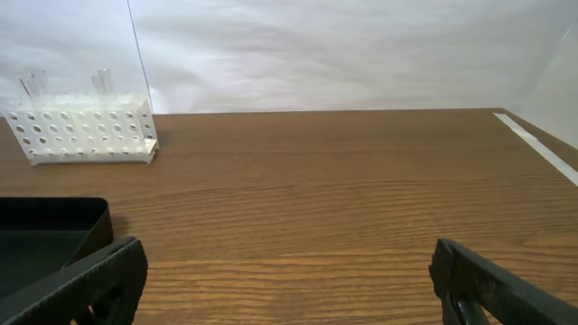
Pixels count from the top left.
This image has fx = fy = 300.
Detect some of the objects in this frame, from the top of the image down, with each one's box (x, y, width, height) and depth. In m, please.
1. clear glass test tube: [98, 69, 17, 29], 0.425 m
2. white test tube rack: [3, 70, 156, 95], 0.426 m
3. clear glass test tube: [91, 75, 16, 24], 0.409 m
4. black plastic bin: [0, 198, 113, 101], 0.325 m

